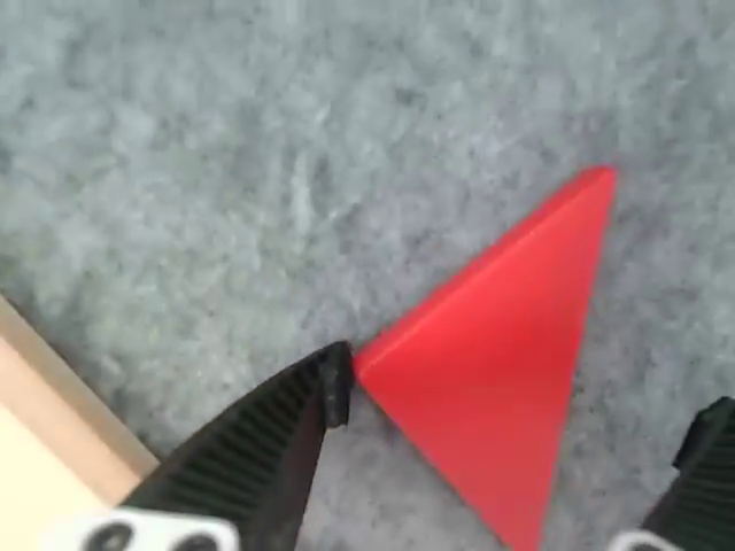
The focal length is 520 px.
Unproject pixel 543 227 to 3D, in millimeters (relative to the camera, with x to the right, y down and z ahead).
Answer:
(36, -8, 104)

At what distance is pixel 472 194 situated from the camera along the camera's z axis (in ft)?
0.365

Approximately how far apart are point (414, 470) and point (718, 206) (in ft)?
0.305

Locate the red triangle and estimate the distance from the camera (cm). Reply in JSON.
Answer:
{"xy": [495, 356], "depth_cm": 11.2}

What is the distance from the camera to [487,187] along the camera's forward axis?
0.111 m

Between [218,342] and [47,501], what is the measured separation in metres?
0.049

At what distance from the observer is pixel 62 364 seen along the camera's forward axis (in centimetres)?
10.5

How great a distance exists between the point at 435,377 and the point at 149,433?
6.5 centimetres

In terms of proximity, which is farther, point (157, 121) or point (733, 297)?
point (733, 297)

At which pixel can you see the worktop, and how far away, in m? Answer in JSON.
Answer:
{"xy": [230, 172], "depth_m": 0.105}

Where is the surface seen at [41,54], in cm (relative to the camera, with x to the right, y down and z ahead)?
(-5.8, -3.9, 9.5)

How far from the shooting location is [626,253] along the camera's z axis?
11.8cm

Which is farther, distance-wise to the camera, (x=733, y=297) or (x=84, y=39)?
(x=733, y=297)

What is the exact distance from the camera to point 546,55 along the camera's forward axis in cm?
10.6

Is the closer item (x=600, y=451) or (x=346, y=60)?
(x=346, y=60)

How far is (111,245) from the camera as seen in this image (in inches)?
4.16

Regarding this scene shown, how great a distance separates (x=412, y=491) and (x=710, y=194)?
9.8 centimetres

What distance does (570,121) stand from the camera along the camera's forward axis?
11.0cm

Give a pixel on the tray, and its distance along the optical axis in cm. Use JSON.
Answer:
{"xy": [70, 425], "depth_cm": 9.8}

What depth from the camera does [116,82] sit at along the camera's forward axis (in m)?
0.099
